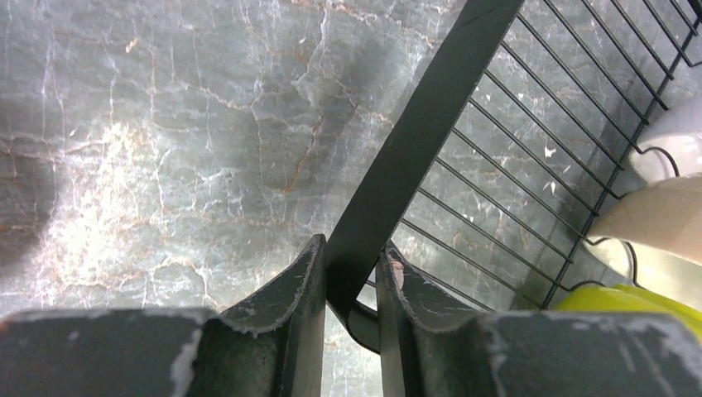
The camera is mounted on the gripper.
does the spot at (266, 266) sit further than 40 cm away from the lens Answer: no
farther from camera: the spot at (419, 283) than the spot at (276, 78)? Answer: no
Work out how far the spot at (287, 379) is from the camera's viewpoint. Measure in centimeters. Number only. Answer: 6.3
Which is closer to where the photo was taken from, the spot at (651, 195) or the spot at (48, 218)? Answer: spot at (48, 218)
